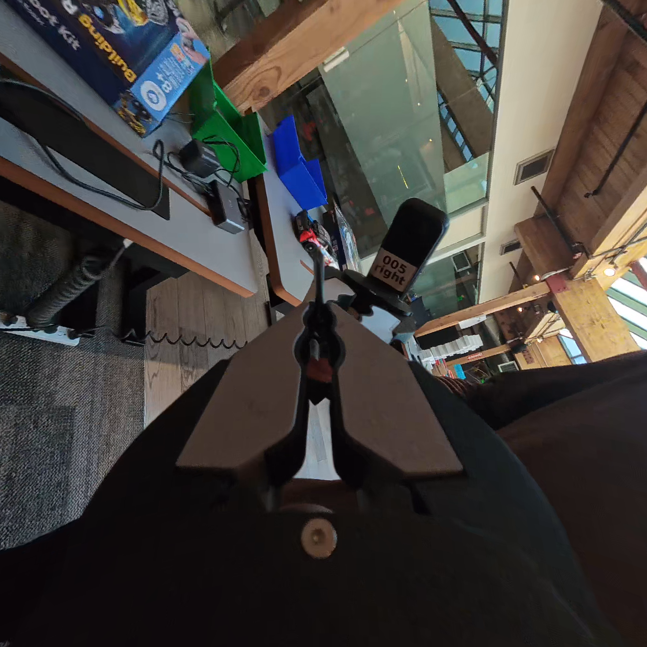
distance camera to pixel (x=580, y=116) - 3.45 metres.
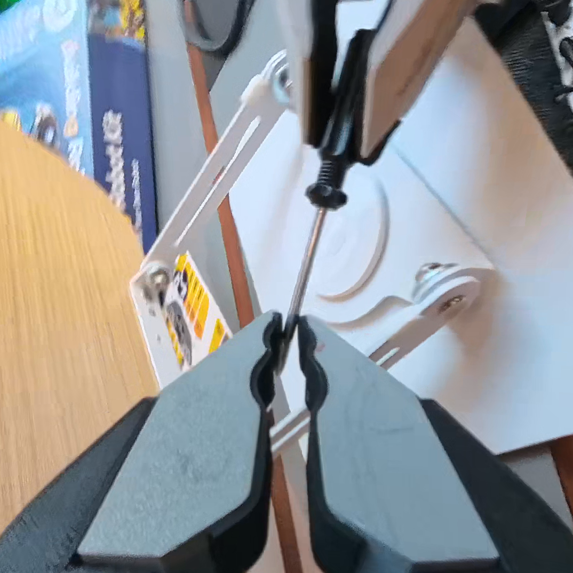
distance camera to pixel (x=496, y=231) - 0.15 metres.
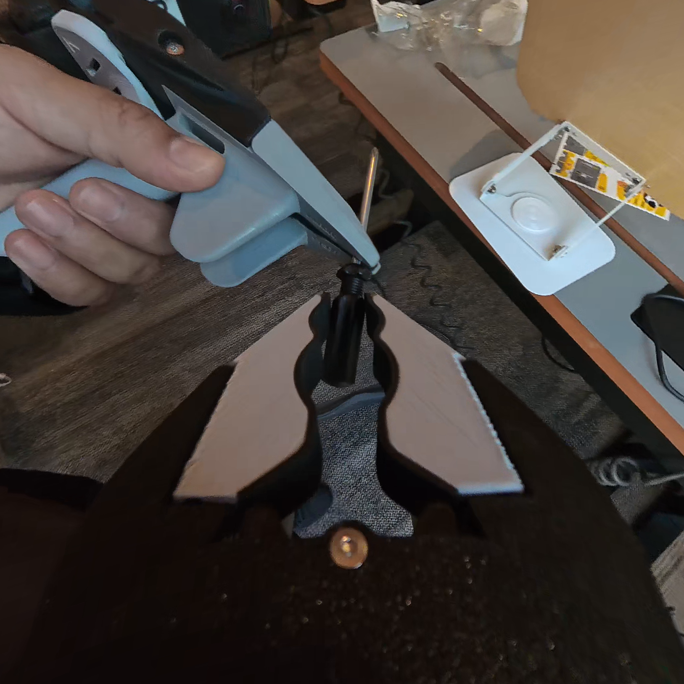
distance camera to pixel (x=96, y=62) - 0.13 metres.
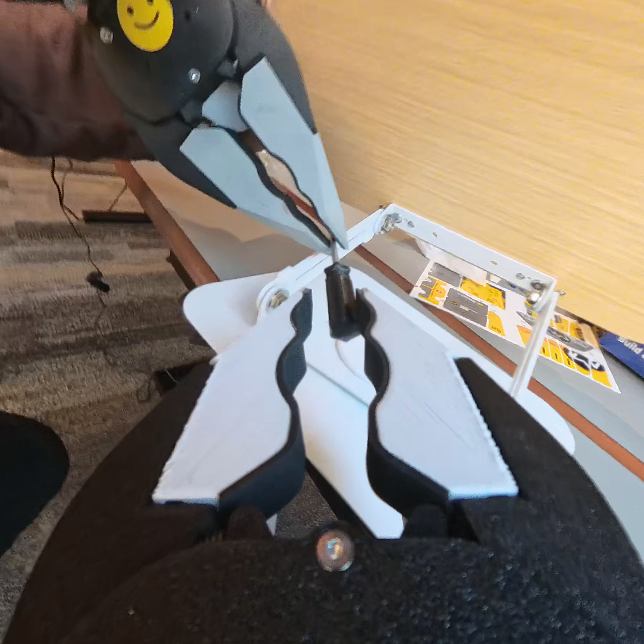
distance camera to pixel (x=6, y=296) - 1.10 metres.
